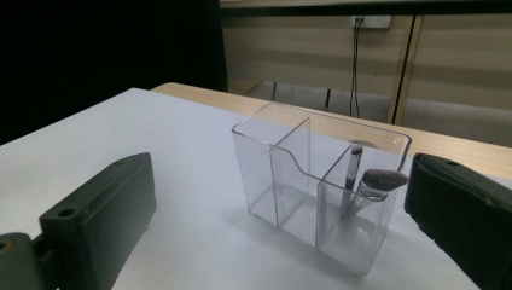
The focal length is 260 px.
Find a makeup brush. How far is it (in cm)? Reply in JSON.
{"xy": [380, 181], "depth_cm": 13.4}
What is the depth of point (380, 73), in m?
1.318
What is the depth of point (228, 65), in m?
1.818
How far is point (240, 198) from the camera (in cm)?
29.5
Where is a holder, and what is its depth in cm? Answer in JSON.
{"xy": [294, 141], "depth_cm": 22.4}
